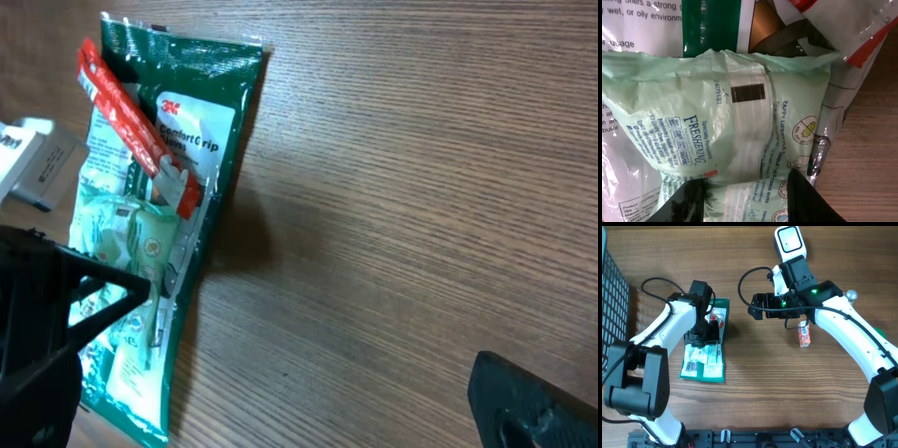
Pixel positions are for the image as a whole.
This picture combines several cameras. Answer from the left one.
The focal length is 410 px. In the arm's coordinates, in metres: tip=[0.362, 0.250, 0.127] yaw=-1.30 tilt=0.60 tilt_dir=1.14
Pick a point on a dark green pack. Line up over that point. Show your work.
Dark green pack: pixel (212, 106)
Spot straight below the gripper: (394, 276)
Offset right in the image ≈ -0.111 m
Offset up in the image ≈ 0.099 m
Image right, in the arm's axes = (cos(yaw), sin(yaw)) = (cos(-1.30), sin(-1.30)) = (0.267, -0.964)
Image up, in the arm's axes = (-sin(yaw), cos(yaw)) = (0.964, 0.267)
Move = offset right × image right + offset up × image up = -0.111 × (0.267, -0.964) + 0.099 × (0.964, 0.267) = (0.066, 0.133) m
Target = tip + move = (0.362, 0.250) + (0.066, 0.133) = (0.428, 0.383) m
Distance to move = √(0.066² + 0.133²) = 0.148 m
Already lined up (within 0.02 m)? 0.148 ≥ 0.02, so no
